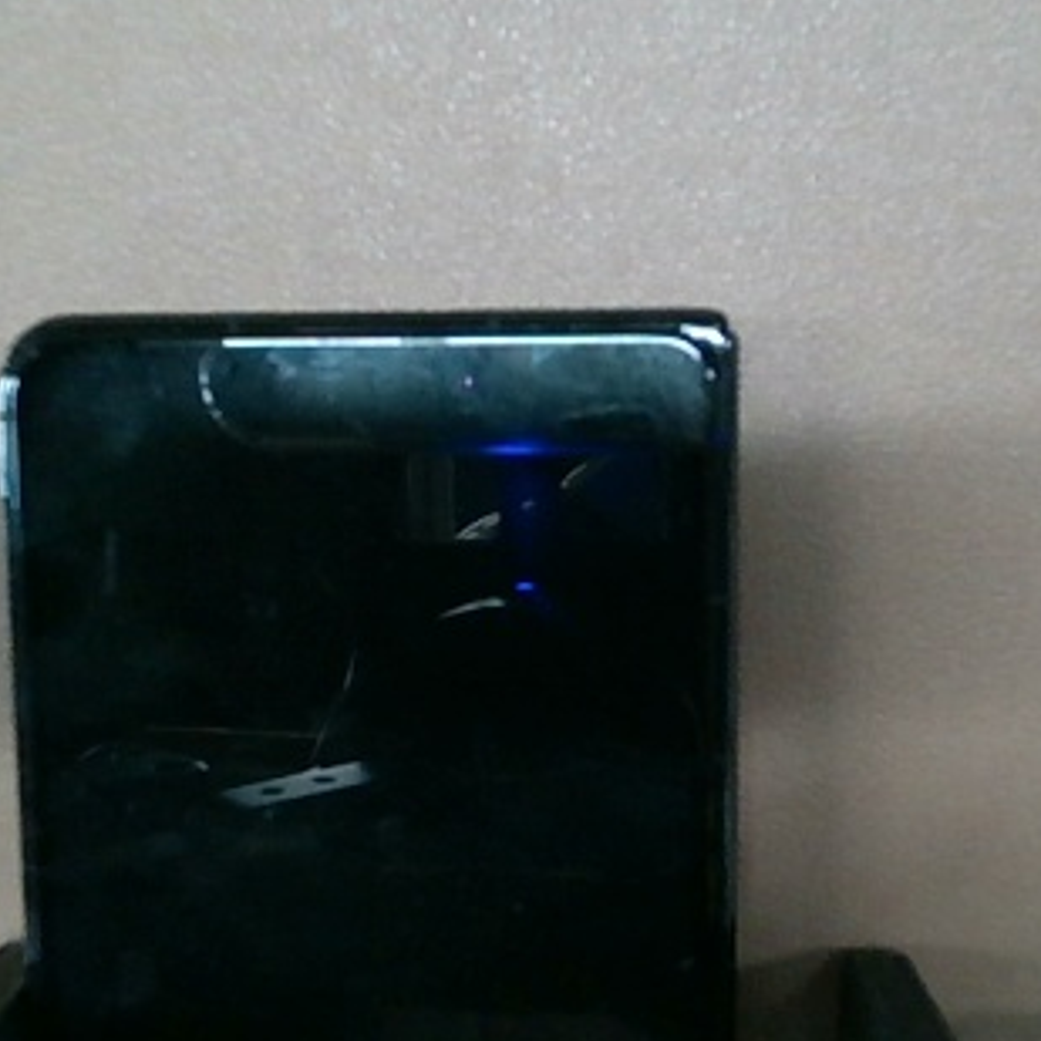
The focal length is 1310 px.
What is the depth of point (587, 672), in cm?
11.5
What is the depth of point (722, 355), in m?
0.11
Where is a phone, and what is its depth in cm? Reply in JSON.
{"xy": [372, 591], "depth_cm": 11.5}
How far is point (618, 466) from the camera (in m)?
0.11
